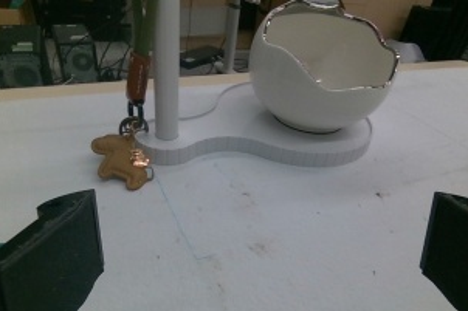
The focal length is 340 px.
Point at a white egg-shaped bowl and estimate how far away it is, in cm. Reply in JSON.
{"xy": [323, 59], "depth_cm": 36.6}
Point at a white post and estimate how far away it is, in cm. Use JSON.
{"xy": [166, 25], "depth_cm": 23.7}
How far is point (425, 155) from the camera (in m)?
0.345
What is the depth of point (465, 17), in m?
1.848
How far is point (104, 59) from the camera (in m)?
2.128
